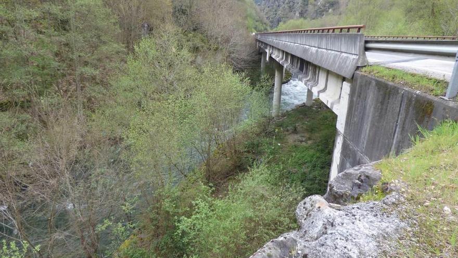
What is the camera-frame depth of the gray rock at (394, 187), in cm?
268.8
